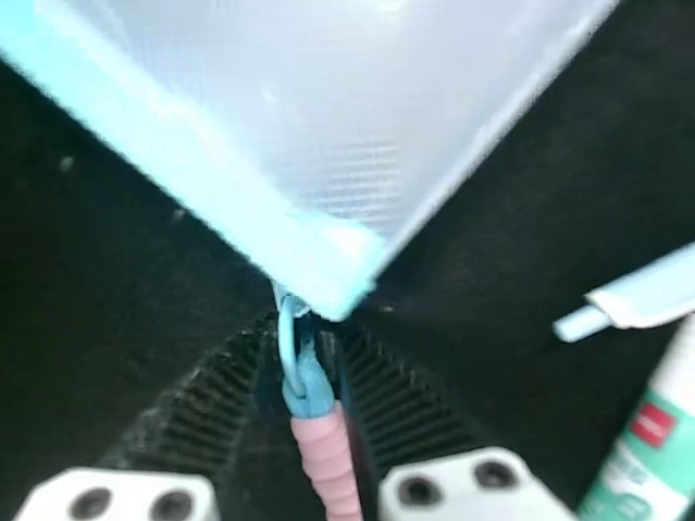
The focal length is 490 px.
**How much further from the camera does the spot at pixel (97, 454) appear to be than the spot at pixel (429, 505)? (Unit: cm) Round it.**
6

**How much further from the camera does the spot at pixel (649, 261) appear to be than the spot at pixel (169, 476)? (Unit: cm) Round it.**
4

**How much further from the camera does the spot at pixel (64, 150) appear to be than the spot at pixel (207, 491)? (Unit: cm) Round it.**
4

**Estimate depth: the spot at pixel (253, 102). (Unit: cm) Round it.**
11

**Estimate, in the real 3D scene, the distance from the spot at pixel (429, 505) to the spot at pixel (207, 491). (Unit: cm) Round it.**
3

